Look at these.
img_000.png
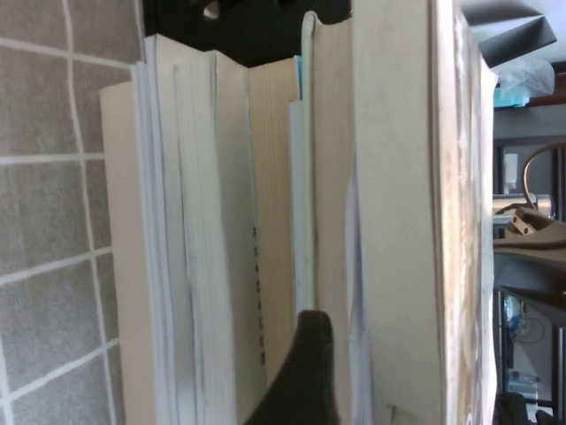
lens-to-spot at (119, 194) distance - 22.6 cm.
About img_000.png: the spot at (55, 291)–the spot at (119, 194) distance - 4.7 cm.
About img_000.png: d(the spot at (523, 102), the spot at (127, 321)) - 205.0 cm.
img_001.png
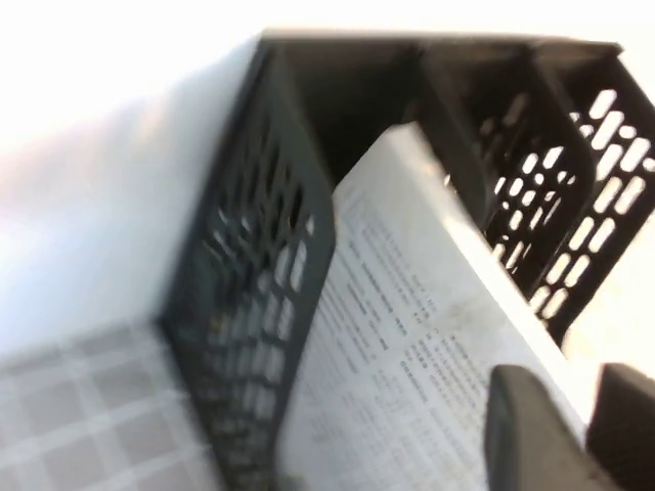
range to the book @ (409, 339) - 33.4 cm.
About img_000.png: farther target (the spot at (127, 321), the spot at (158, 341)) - The spot at (127, 321).
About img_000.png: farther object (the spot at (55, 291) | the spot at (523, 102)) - The spot at (523, 102).
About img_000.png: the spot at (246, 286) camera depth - 21.5 cm.
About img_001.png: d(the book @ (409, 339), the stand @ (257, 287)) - 9.1 cm.
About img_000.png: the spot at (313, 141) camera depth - 17.6 cm.
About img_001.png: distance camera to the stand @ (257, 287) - 35.3 cm.
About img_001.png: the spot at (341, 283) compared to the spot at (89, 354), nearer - The spot at (341, 283).
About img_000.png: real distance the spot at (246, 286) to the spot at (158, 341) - 4.0 cm.
